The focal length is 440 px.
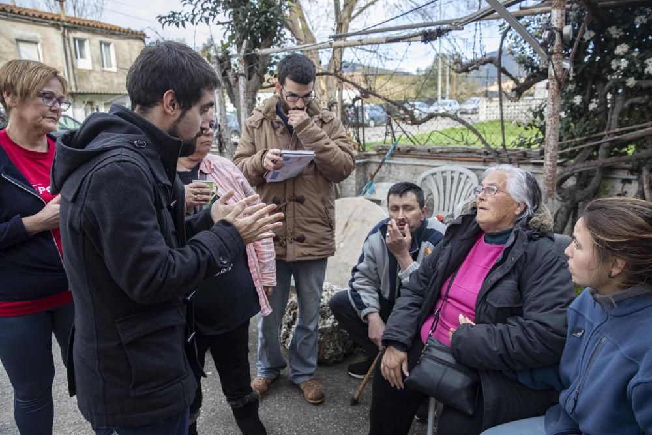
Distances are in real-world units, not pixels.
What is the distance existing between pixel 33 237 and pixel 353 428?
6.28ft

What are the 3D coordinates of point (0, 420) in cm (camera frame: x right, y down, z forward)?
(-197, 123, 264)

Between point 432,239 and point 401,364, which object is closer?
point 401,364

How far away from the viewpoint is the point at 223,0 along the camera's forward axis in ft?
16.5

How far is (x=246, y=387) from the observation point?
2.19 metres

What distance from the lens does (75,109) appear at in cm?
2077

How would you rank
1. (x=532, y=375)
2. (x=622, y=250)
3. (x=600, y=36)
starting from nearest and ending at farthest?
(x=622, y=250) → (x=532, y=375) → (x=600, y=36)

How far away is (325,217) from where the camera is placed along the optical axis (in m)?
2.65

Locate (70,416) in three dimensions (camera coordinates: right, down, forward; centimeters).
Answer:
(-157, 122, 268)

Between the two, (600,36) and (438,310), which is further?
(600,36)

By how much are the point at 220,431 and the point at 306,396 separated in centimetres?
54

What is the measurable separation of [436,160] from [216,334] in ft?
13.9

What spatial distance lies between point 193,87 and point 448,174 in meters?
4.09

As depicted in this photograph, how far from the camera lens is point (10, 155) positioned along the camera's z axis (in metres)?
1.89

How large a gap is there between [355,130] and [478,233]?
15.2 feet

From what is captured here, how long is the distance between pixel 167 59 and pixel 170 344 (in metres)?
0.82

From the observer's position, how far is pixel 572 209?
14.8 feet

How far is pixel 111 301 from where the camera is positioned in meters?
1.20

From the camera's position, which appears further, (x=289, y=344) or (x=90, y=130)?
(x=289, y=344)

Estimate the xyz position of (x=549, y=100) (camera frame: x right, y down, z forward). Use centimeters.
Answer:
(173, -91, 338)

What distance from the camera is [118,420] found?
4.14ft

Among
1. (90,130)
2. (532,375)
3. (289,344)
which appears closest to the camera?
(90,130)

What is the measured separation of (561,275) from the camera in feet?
6.21
